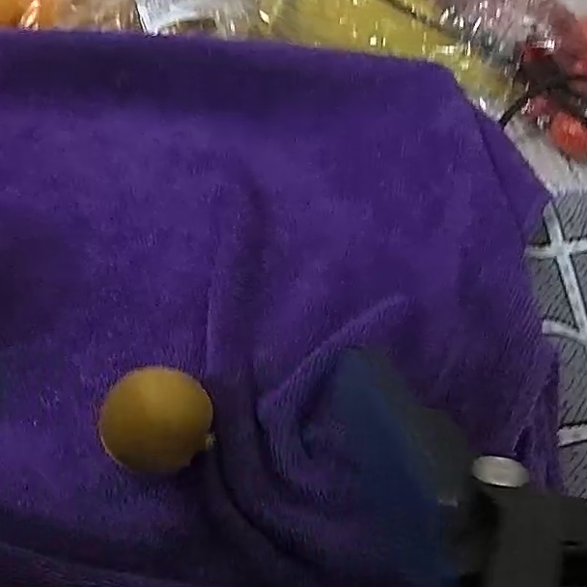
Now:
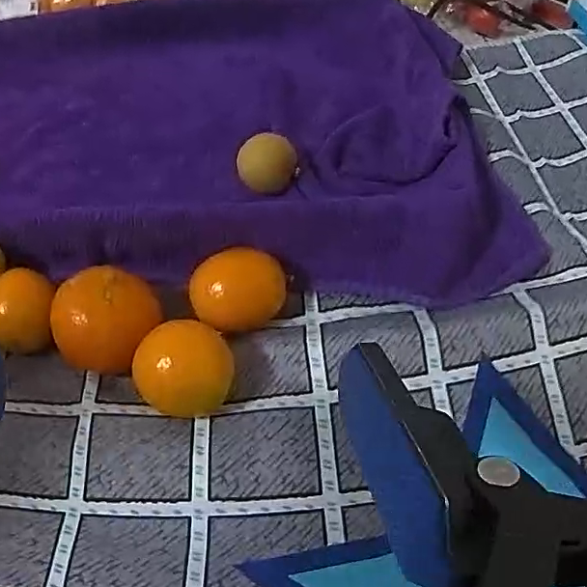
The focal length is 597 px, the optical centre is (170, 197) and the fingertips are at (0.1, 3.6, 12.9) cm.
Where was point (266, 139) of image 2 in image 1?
[165, 379]
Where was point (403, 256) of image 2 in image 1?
out of view
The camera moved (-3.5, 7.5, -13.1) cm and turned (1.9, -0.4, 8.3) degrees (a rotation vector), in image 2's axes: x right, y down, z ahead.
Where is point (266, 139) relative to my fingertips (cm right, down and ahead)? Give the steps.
Same point in image 1: (165, 379)
Lens distortion: small
Without the rotation = (165, 379) rotated by (-1.9, 0.4, -8.3) degrees = (197, 399)
Shift in y = 399 − 139 = 260 px
Pixels from centre = 399 − 197 = 202 px
Depth = (focal length × move down − pixels from centre × move ahead) ÷ shift = (597 × 7.5 − 202 × (-13.1)) ÷ 260 = (4477.5 − (-2646.2)) ÷ 260 = 7123.7 ÷ 260 = 27.4 cm
Right of the camera = (x − centre x) × depth ÷ focal length = (266 − 170) × 27.4 ÷ 597 = 4.4 cm
Down from the camera = (y − centre y) × depth ÷ focal length = (139 − 197) × 27.4 ÷ 597 = -2.7 cm
Offset = (right, down, depth) − fingertips = (4.4, -2.7, 27.4) − (0.1, 3.6, 12.9) = (4.3, -6.3, 14.5) cm
Would the fingertips close on that exact spot? no
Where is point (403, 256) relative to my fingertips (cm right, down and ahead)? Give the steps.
Same point in image 1: out of view, so can't triangulate
Depth ≈ 21.4 cm
Right of the camera ≈ 8.8 cm
Down from the camera ≈ 2.2 cm
Offset = (right, down, depth) − fingertips = (8.8, 2.2, 21.4) − (0.1, 3.6, 12.9) = (8.7, -1.4, 8.5) cm
Would the fingertips close on that exact spot? no
